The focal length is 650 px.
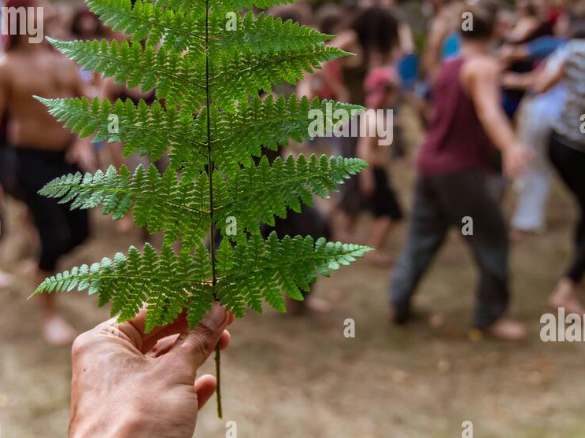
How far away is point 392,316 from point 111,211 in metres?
4.19

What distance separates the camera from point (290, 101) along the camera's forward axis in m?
0.89

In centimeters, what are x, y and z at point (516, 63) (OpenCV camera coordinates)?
(226, -157, 632)

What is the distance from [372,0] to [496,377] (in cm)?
507

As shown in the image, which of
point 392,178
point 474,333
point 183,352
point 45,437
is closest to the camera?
point 183,352

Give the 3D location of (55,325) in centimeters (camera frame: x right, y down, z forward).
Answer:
(-159, 71, 466)

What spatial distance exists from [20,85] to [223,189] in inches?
138

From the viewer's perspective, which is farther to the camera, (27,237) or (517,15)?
(517,15)

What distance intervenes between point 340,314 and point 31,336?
86.1 inches

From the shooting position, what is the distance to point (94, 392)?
1110mm

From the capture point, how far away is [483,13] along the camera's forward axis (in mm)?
3808

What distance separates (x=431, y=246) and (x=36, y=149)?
2.59 m

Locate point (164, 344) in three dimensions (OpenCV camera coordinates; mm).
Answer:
(-217, 211, 1164)

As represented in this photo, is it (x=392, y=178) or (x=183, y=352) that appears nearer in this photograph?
(x=183, y=352)

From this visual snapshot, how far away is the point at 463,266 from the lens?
5.77m

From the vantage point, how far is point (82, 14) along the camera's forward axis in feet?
19.6

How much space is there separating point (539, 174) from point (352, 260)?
18.1 ft

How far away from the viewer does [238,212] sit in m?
0.94

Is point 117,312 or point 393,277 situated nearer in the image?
point 117,312

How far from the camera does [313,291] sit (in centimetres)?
537

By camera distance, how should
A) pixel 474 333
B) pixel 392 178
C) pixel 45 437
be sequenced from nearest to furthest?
pixel 45 437, pixel 474 333, pixel 392 178

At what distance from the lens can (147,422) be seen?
107 centimetres

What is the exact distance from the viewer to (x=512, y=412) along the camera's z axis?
3.78 metres
